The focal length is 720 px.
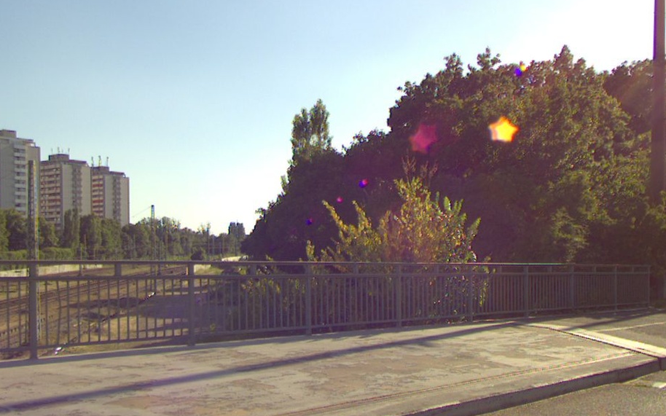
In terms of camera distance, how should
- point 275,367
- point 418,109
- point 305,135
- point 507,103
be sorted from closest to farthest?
point 275,367, point 507,103, point 418,109, point 305,135

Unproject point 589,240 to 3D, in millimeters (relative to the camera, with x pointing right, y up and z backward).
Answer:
(7434, -938, -22303)

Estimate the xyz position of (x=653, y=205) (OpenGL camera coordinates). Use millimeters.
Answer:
(9660, 44, -23487)

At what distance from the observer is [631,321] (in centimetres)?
1583

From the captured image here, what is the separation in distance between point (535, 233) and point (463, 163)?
25.9ft

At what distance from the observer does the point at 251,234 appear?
2914 cm

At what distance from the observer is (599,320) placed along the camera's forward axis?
1588 centimetres

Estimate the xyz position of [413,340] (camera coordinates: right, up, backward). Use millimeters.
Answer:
(1229, -2000, -11436)

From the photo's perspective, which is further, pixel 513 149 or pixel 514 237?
pixel 513 149

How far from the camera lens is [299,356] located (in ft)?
30.4

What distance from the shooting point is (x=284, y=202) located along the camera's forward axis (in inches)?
1074

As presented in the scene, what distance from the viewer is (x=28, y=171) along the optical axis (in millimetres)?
53636

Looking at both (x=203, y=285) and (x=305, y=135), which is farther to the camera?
(x=305, y=135)

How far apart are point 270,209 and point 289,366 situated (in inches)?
782

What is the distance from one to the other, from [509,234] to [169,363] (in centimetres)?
1504

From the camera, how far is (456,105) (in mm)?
25239

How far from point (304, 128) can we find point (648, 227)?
3058 centimetres

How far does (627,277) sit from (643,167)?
9919 mm

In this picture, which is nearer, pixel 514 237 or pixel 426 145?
pixel 514 237

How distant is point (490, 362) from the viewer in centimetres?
929

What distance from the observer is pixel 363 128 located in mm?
28886

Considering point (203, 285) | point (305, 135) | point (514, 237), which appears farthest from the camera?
point (305, 135)

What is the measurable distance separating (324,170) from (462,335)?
1486 centimetres
